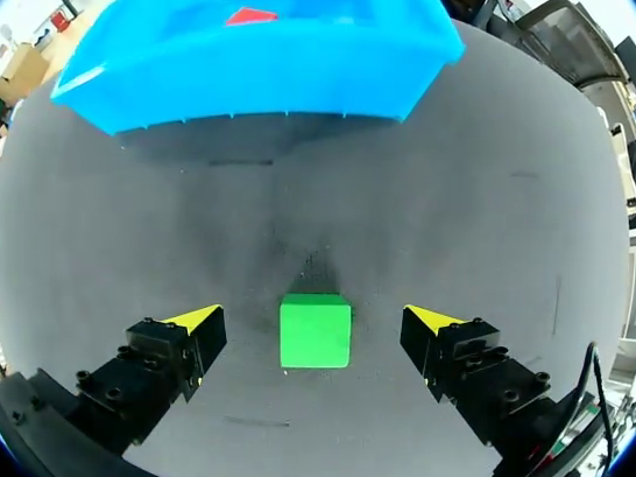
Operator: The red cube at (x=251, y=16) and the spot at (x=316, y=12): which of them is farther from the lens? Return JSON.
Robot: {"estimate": "spot at (x=316, y=12)"}
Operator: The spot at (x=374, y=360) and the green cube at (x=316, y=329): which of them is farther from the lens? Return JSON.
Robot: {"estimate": "spot at (x=374, y=360)"}
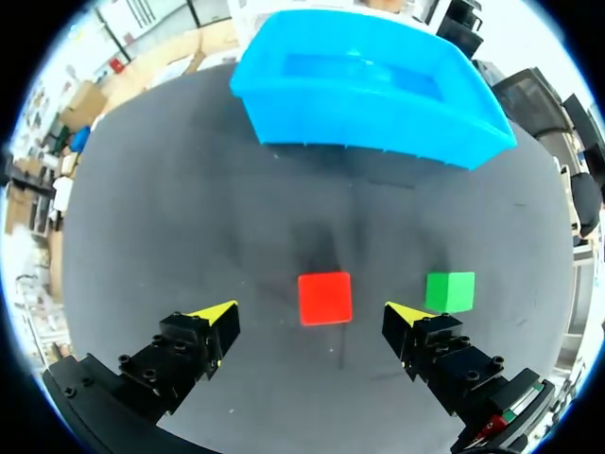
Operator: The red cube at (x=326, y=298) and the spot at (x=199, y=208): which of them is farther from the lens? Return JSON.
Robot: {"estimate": "spot at (x=199, y=208)"}
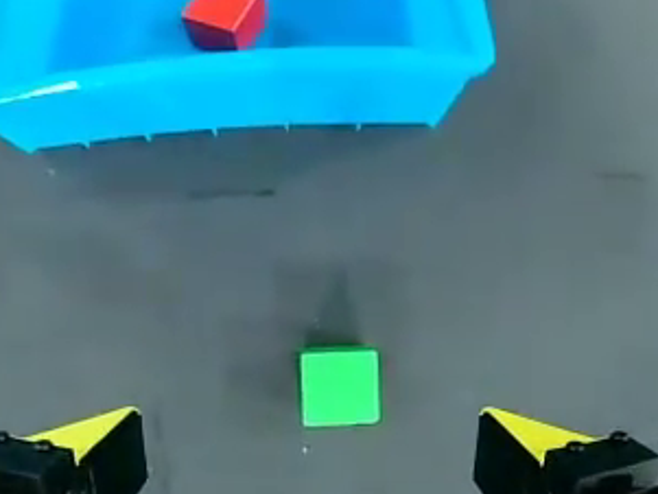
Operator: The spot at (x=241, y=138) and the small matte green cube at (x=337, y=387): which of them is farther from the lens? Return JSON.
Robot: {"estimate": "spot at (x=241, y=138)"}
